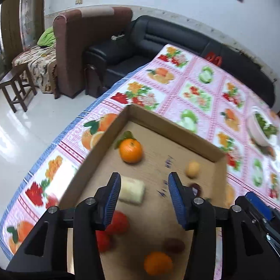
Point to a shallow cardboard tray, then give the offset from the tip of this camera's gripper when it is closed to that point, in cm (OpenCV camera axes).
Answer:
(172, 131), offset (5.1, -5.1, 8.9)

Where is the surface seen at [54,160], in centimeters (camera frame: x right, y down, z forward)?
(-13.4, 3.1, 17.7)

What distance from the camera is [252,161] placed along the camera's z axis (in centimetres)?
25.6

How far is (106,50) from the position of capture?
0.937 meters

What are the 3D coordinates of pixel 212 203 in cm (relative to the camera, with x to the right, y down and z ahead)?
(12.1, 10.6, 17.9)

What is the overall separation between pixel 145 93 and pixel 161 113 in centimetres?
6.5

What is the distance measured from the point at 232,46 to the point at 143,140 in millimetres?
1620

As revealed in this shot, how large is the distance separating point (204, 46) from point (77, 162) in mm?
1429

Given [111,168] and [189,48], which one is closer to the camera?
[111,168]

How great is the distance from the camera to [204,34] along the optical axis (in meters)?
0.970

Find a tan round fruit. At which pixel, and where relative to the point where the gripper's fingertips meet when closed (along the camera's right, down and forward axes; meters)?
(192, 169), offset (0.078, 0.010, 0.064)

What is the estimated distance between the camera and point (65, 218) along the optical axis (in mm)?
63

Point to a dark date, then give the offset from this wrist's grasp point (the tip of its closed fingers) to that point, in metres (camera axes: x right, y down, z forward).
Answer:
[174,246], offset (0.040, 0.103, 0.000)

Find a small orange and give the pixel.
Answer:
(158, 264)

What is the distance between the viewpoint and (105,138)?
0.611 ft

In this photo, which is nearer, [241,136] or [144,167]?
[144,167]

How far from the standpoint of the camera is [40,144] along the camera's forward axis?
37.45 inches

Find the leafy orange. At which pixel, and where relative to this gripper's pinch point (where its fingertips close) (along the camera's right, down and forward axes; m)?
(131,150), offset (-0.016, -0.022, 0.051)

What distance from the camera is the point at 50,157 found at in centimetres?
17.9

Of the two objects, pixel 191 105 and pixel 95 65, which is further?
pixel 95 65

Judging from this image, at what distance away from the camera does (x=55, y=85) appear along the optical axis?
1122 mm

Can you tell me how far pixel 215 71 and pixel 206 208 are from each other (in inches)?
18.70
